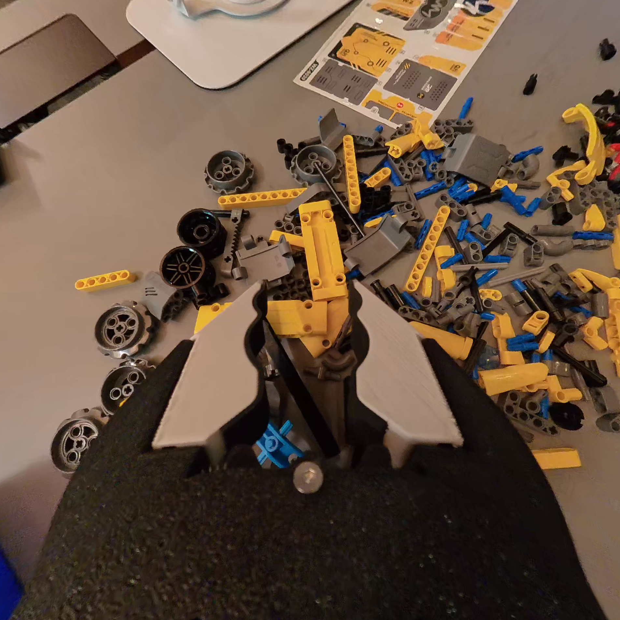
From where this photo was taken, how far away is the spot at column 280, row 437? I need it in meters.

0.140

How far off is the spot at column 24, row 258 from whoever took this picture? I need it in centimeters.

20.7

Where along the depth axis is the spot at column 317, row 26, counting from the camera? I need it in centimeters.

25.4

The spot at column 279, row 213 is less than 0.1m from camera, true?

No.

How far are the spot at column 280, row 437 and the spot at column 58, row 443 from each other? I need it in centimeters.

13.9

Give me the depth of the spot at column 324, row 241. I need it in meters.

0.185

